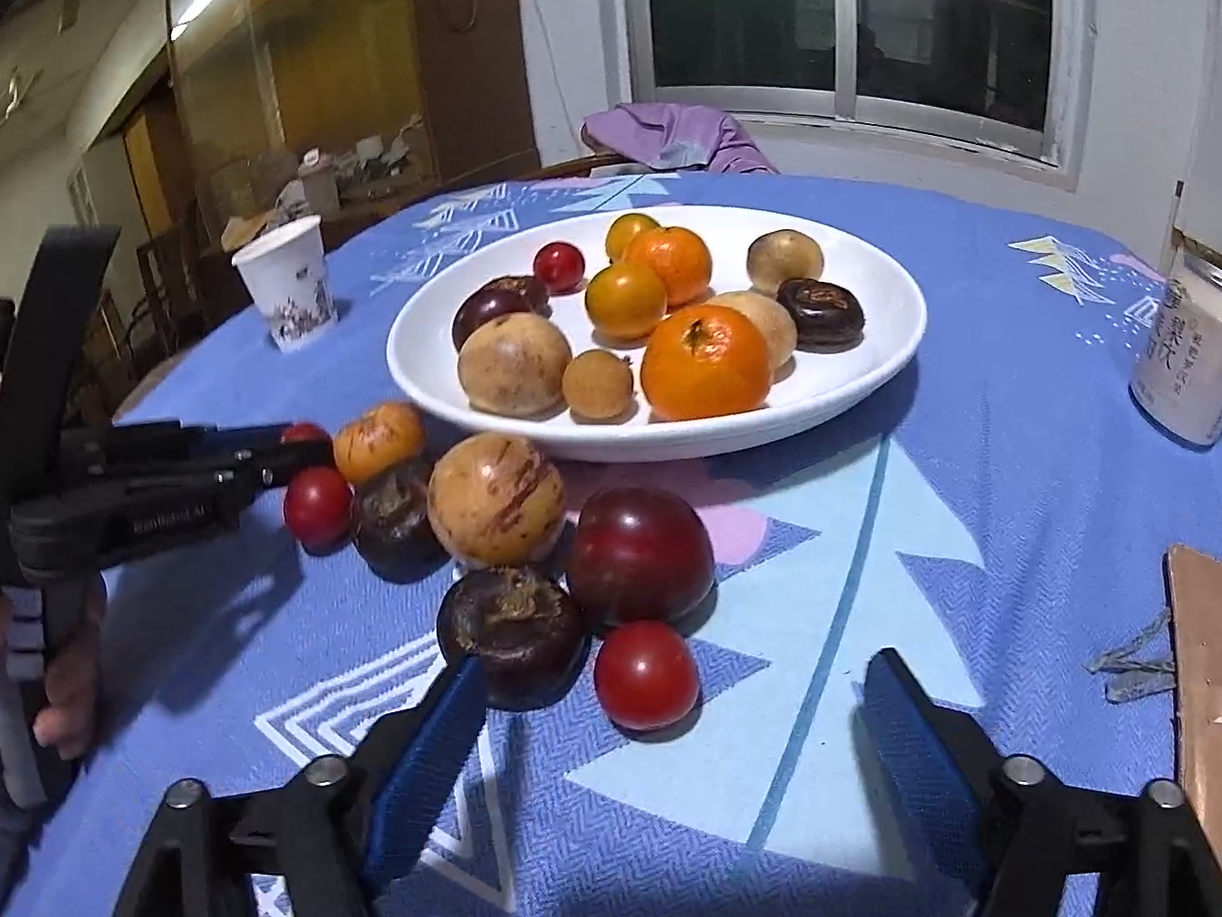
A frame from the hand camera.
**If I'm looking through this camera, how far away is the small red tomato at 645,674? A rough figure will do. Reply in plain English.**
In this image, the depth of the small red tomato at 645,674 is roughly 13 cm.

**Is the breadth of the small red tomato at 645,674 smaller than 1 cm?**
No

